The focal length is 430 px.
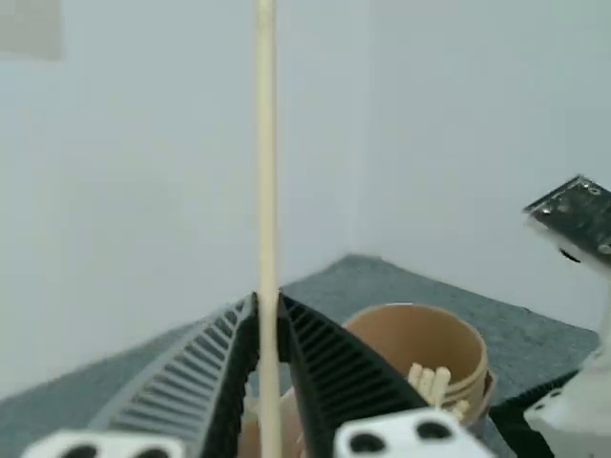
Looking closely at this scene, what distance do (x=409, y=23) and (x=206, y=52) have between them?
1.044 feet

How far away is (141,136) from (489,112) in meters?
0.454

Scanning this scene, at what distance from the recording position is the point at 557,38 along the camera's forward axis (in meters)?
0.523

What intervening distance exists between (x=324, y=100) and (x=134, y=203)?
0.328 meters

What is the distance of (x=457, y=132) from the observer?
632 mm

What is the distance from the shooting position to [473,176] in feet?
2.070

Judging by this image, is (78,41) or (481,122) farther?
(481,122)

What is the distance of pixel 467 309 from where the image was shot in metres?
0.600

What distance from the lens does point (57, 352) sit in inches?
18.96

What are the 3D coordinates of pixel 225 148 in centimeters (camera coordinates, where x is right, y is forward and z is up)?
(-9.1, 56.4, 9.9)

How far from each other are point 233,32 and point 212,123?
0.362ft

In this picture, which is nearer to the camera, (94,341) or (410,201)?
(94,341)

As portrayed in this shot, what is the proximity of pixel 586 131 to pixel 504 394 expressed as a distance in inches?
12.95

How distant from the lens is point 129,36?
44.6cm

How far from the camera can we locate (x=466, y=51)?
59.8cm

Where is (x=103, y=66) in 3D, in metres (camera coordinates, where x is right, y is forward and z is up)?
(-0.193, 0.438, 0.159)

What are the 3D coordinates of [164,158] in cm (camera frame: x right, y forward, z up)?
(-15.4, 51.1, 7.7)

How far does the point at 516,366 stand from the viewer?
0.498 metres

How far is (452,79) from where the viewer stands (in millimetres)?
619

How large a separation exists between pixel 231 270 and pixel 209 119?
221mm
